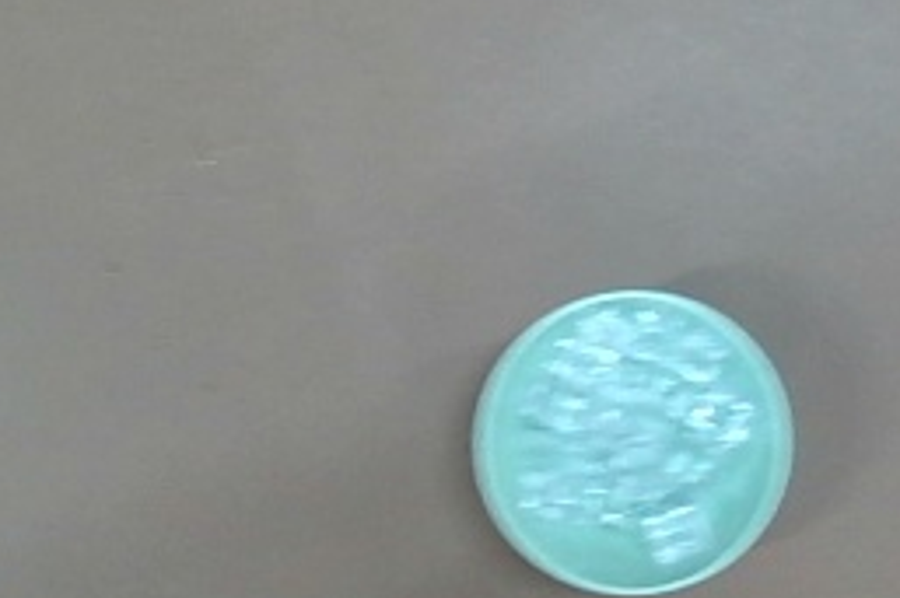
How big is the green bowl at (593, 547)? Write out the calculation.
Actual span ≈ 13.9 cm
Opposite edges: (474, 444), (793, 444)
Span in pixels = 793 − 474 = 319 px
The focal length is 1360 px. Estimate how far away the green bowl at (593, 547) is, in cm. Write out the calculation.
Distance from the camera = focal length × actual span ÷ span in pixels = 1360 × 13.9 ÷ 319 = 59.3 cm
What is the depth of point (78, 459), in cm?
63.7
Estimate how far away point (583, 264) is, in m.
0.630
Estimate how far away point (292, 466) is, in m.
0.639
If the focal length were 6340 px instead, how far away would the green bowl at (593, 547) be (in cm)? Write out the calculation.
Distance from the camera = focal length × actual span ÷ span in pixels = 6340 × 13.9 ÷ 319 = 276.3 cm
